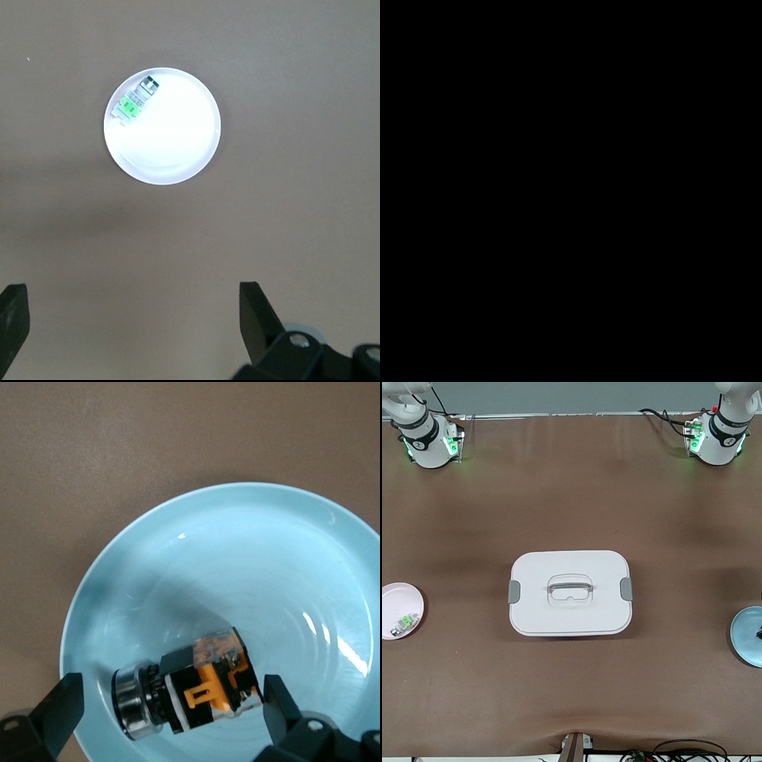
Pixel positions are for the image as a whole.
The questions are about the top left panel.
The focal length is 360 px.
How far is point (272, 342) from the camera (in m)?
0.112
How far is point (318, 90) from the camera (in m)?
0.570
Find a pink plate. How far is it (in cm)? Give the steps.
Pixel: (174, 139)
Edges: (104, 126), (221, 126)
Size in pixels = 221 - 104 = 117 px
True size ≈ 18.6 cm
Distance = focal length · true size / size in pixels = 360 · 18.6 / 117 = 57.2 cm
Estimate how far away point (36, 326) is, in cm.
63.4
